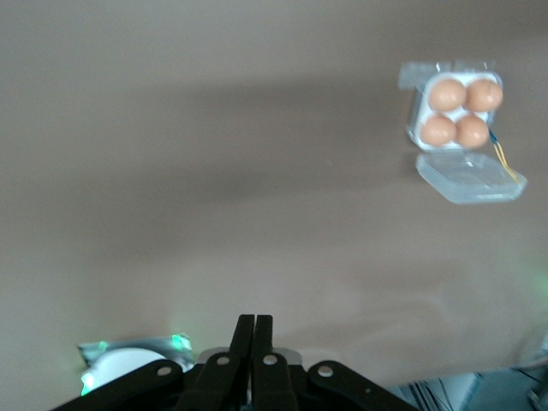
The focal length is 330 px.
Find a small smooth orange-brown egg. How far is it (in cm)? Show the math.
Location: (438, 130)
Edge pixels: (421, 130), (455, 130)
Size in the image = 455 − 421 = 34 px
Real size ≈ 4.3 cm
Depth = focal length × real size ÷ size in the image = 330 × 4.3 ÷ 34 = 41.7 cm
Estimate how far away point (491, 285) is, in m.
0.675
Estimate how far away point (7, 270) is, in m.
0.503
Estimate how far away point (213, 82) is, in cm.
40.2
